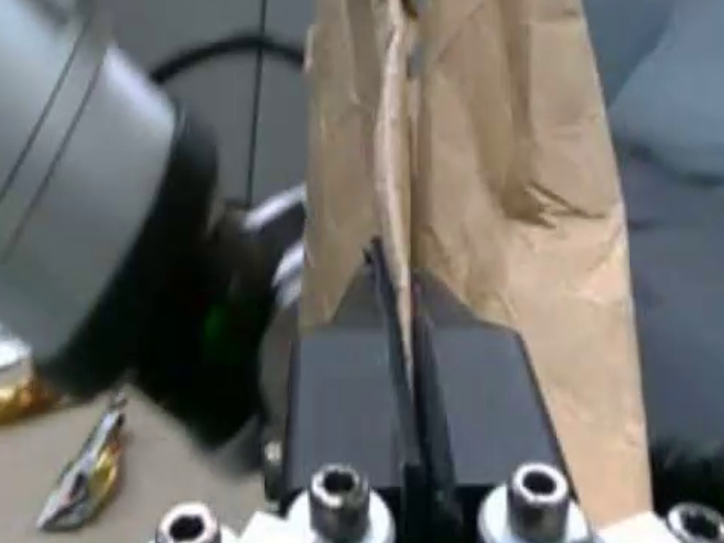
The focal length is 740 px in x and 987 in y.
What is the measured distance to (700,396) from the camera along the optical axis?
0.57 m

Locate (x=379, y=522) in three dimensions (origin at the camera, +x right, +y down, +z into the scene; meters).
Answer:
(0.002, 0.023, 0.088)

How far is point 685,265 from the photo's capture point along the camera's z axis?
77.4 cm

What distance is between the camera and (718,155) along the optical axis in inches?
46.54

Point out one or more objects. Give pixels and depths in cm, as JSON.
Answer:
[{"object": "paper", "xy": [460, 87], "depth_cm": 16.7}]

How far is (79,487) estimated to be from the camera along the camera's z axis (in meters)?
0.81

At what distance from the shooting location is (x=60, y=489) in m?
0.81

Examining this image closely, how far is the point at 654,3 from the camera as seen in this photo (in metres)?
1.64

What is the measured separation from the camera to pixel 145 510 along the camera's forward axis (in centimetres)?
84.2

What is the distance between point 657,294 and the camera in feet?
2.20
